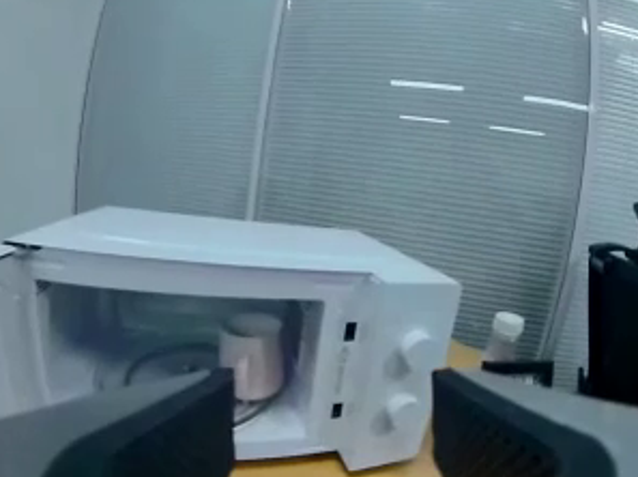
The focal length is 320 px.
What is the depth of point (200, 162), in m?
1.195
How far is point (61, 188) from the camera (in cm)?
131.7
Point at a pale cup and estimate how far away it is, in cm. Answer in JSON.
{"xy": [254, 357], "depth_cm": 35.4}
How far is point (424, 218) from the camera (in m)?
1.016
